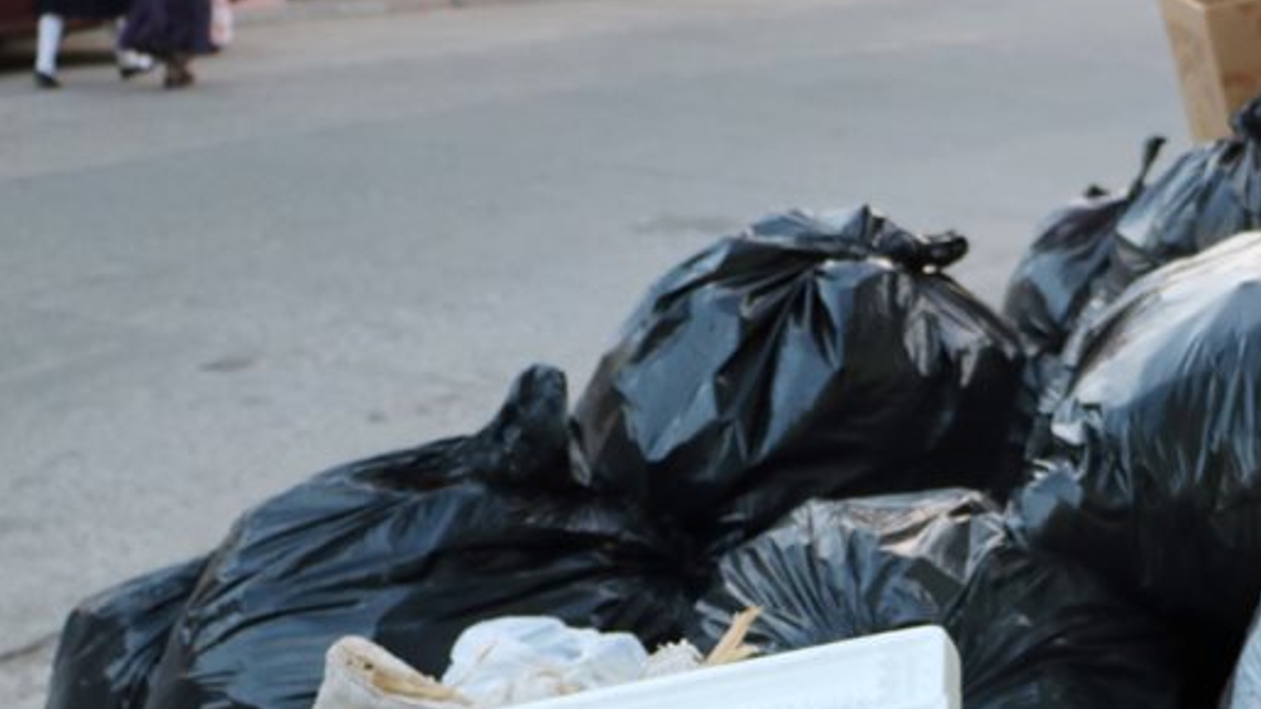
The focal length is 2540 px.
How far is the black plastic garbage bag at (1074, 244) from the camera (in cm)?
400.4
